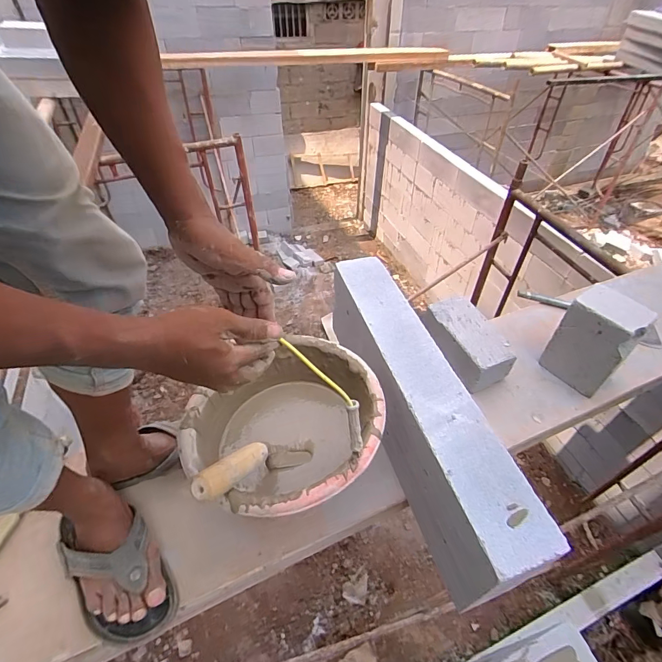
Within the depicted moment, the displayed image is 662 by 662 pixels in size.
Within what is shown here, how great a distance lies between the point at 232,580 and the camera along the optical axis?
1.934 ft

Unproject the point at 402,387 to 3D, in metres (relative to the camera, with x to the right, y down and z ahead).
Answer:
(0.111, 0.085, 0.589)

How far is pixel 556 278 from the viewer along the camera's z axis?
2.18 m

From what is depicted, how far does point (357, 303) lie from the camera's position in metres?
0.71

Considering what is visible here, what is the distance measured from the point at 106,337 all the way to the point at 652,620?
2549 mm

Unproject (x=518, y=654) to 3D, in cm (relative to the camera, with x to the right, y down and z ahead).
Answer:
(30.8, 52.6, 64.1)

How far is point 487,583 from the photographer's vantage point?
445mm

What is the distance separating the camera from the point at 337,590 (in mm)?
1920

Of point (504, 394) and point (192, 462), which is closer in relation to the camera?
point (192, 462)

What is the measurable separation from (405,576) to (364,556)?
0.704ft

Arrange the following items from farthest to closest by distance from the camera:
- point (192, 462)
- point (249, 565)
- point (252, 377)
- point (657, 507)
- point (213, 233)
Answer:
point (657, 507) → point (249, 565) → point (192, 462) → point (252, 377) → point (213, 233)

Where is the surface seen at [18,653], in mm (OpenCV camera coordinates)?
(-390, 404, 534)

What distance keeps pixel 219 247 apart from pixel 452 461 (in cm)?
39.1

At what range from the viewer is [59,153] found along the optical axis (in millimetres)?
392

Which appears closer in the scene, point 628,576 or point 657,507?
point 628,576

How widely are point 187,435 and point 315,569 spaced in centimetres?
177.3

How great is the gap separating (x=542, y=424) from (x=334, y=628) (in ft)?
5.32

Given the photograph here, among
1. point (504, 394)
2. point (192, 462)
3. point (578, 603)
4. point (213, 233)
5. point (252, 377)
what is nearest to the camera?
point (213, 233)

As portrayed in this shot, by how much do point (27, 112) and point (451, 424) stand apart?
0.59m

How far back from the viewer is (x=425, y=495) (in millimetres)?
579

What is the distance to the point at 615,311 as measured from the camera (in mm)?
761

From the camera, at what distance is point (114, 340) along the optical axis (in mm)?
310

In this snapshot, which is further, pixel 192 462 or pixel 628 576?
pixel 628 576
